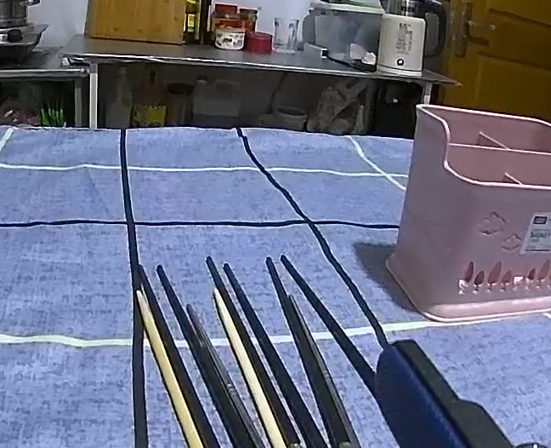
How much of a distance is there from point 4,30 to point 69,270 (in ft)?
3.795

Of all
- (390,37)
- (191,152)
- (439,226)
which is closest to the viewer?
(439,226)

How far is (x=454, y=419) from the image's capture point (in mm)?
83

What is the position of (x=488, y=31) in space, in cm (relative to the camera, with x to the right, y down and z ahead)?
(75.6, -63.2, 160.7)

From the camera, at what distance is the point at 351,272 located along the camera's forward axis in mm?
425

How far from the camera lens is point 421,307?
15.23 inches

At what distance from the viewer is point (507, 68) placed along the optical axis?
66.78 inches

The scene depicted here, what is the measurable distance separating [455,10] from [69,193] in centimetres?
149.1

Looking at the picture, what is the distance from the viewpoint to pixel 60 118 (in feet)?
4.222

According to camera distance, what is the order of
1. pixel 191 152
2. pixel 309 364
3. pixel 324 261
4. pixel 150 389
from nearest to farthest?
1. pixel 150 389
2. pixel 309 364
3. pixel 324 261
4. pixel 191 152

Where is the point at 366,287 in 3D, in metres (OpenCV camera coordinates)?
(0.073, 0.050, 0.407)

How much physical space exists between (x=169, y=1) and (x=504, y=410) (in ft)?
5.220

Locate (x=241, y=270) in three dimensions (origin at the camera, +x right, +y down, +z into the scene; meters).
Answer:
(-0.026, 0.036, 0.406)

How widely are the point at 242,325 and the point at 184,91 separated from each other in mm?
1437

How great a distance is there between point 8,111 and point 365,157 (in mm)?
1029

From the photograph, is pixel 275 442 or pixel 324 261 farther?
pixel 324 261

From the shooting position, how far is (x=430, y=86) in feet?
5.051

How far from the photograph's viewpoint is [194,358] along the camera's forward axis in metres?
0.307

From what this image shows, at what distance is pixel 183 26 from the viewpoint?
159.6 centimetres

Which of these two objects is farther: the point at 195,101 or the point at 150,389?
the point at 195,101

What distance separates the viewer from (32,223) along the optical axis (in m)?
0.417

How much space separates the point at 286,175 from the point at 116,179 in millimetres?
197

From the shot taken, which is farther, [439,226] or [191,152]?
[191,152]
